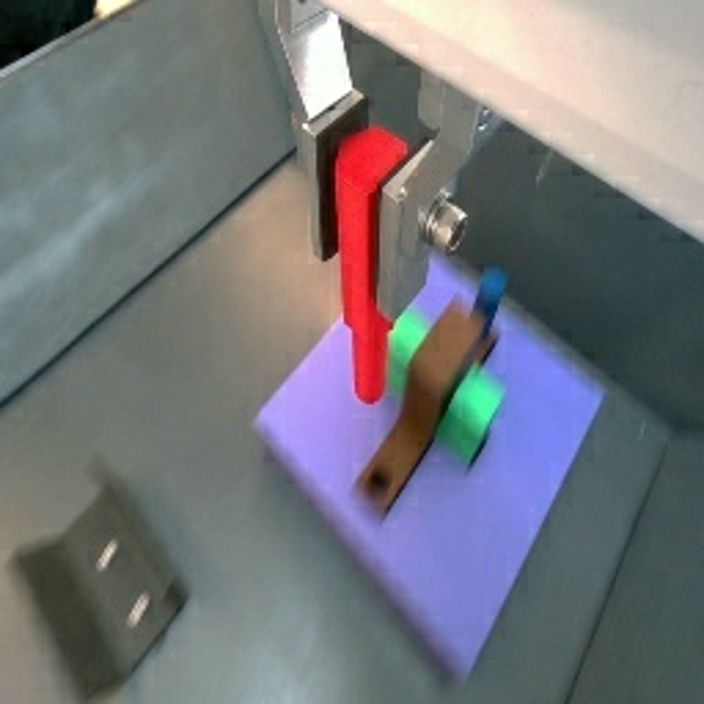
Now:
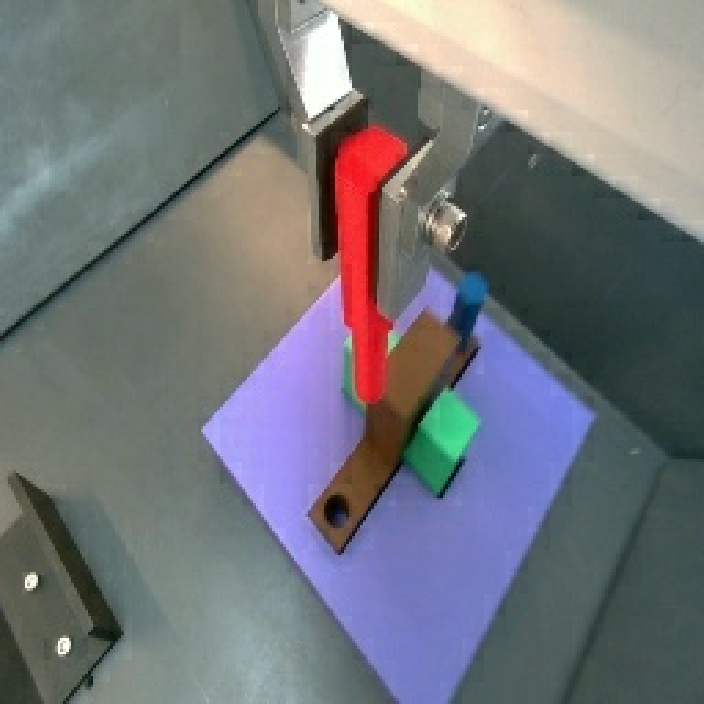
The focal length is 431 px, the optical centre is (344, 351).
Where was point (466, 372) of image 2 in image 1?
[488, 359]
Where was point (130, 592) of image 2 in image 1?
[194, 563]
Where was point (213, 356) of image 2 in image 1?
[257, 357]
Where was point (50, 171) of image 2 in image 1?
[112, 198]
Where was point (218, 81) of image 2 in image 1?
[253, 113]
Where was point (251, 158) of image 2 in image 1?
[283, 180]
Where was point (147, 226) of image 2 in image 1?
[192, 245]
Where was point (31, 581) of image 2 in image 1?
[110, 554]
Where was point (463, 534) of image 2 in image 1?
[489, 500]
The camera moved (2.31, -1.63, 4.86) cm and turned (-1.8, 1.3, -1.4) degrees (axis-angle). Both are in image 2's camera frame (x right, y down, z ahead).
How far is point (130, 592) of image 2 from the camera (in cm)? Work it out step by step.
In image 1: (194, 563)
Lens distortion: small, but non-square pixels can throw off triangulation
Depth by eye: about 34.4 cm
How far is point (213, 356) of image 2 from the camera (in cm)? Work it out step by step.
In image 1: (257, 357)
Lens distortion: small
With the camera's turn undone = (257, 357) rotated by (1.8, -1.3, 1.4) degrees = (247, 341)
Shift in x = 247 - 213 = 34 px
Pixels from centre = 247 - 344 = -97 px
Depth = (focal length * move right - pixels from centre * move ahead) / shift = (431 * 2.31 - (-97) * 4.86) / 34 = (995.61 - (-471.42)) / 34 = 1467.03 / 34 = 43.1 cm
